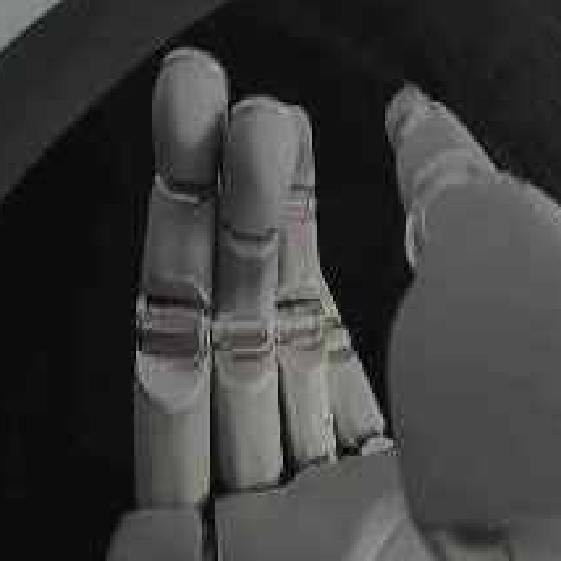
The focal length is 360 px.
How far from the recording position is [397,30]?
890mm

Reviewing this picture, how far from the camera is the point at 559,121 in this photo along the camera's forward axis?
1044 mm

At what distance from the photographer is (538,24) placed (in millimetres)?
1118

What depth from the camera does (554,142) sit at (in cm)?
101.1

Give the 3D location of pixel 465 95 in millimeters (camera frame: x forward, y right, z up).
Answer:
(919, 554, 467)

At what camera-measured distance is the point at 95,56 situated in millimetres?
232

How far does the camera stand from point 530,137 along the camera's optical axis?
978mm

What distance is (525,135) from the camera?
3.185ft

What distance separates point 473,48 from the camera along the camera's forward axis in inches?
37.86

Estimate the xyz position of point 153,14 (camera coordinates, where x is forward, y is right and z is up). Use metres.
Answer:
(0.250, -0.113, 0.163)

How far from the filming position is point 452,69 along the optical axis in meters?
0.922

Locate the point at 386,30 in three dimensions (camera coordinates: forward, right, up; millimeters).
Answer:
(882, 278, 585)
